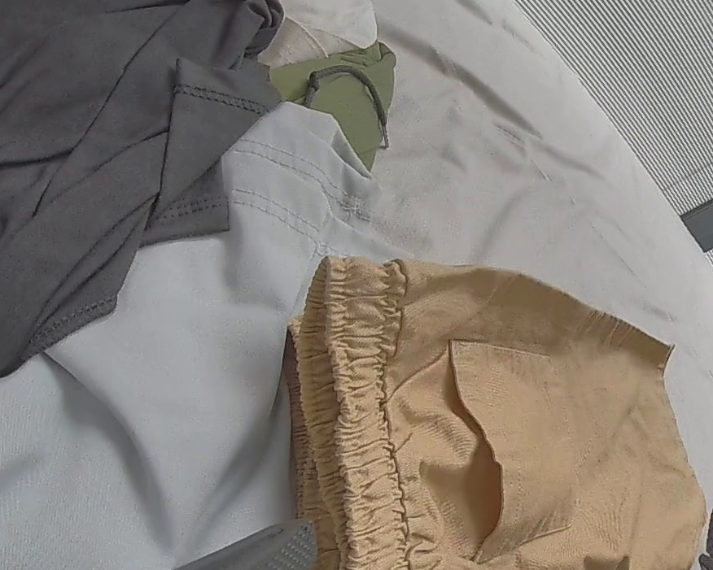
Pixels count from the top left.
range the surface at (x=327, y=338) to the surface at (x=272, y=452): 0.06 m
camera depth of the surface at (x=185, y=74): 0.19 m
the surface at (x=566, y=225)–the surface at (x=636, y=437) distance: 0.25 m
